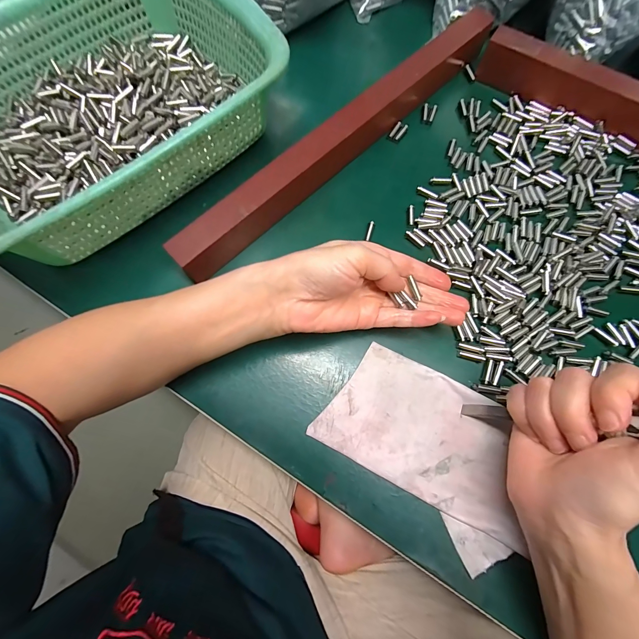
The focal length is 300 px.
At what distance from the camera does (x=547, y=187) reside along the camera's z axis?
0.963 ft

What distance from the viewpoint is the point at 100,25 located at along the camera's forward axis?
0.986 feet

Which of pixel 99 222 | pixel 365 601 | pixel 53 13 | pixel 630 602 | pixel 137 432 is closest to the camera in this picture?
pixel 630 602

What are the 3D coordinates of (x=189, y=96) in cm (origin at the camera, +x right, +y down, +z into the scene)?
(-12.0, -20.6, 28.3)

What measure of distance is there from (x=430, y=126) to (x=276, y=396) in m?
0.313

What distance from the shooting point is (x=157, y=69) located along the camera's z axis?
0.291m

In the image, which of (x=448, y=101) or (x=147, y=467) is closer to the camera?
(x=448, y=101)

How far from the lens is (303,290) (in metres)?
0.198

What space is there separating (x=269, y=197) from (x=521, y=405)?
9.42 inches

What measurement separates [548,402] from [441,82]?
337 mm

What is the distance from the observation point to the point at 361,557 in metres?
0.377

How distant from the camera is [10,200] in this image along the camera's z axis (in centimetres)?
26.9

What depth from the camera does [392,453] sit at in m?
0.230

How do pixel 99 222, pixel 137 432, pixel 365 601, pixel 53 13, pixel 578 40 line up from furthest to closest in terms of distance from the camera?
1. pixel 137 432
2. pixel 365 601
3. pixel 578 40
4. pixel 53 13
5. pixel 99 222

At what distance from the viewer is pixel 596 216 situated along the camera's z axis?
0.933 feet

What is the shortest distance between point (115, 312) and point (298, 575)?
34.5cm

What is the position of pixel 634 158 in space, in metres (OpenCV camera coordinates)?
(0.316, -0.161, 0.306)

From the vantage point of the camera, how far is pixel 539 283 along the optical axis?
26.5 centimetres

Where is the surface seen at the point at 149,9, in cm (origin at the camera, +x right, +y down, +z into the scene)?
(-17.2, -31.3, 31.1)

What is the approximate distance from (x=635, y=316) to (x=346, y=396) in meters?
0.258

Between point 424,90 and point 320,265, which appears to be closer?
point 320,265

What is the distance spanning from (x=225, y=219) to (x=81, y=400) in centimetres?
16.6
